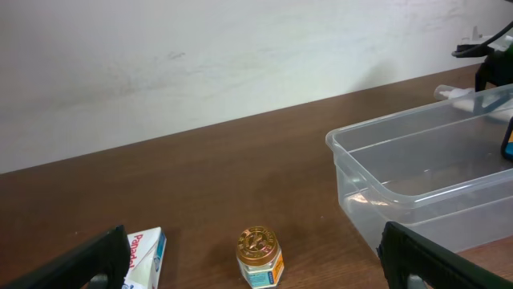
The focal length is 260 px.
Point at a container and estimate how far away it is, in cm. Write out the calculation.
Position in the image: (259, 250)
Edges: (238, 261), (281, 254)
Size in pixels = sqrt((281 - 238)^2 + (261 - 254)^2) = 44 px
Real size ≈ 4.0 cm
Distance from the camera = focal length * real size / size in pixels = 260 * 4.0 / 44 = 23.6 cm
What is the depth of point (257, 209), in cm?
35.4
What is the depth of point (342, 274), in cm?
25.5
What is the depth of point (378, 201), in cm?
20.9
